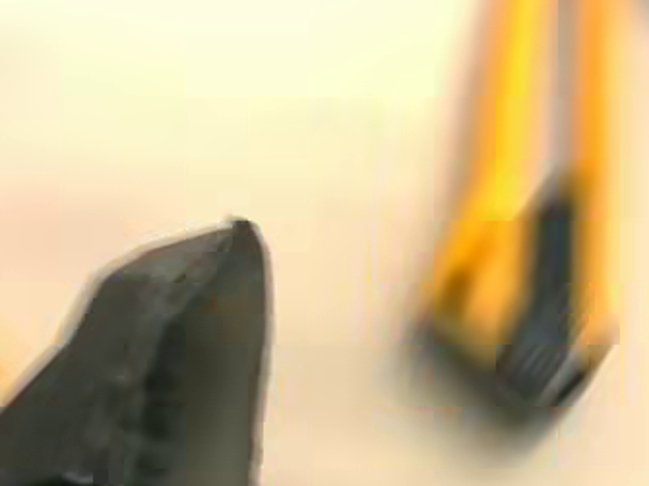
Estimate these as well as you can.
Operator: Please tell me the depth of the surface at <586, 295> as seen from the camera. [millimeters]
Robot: 138 mm
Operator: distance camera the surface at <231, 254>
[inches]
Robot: 3.3 in
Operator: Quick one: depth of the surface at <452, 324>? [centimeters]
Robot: 13.9 cm
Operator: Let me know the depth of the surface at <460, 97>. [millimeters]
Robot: 173 mm
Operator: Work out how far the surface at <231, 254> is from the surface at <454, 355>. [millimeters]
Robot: 65 mm
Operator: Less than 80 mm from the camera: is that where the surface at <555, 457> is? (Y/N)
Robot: N
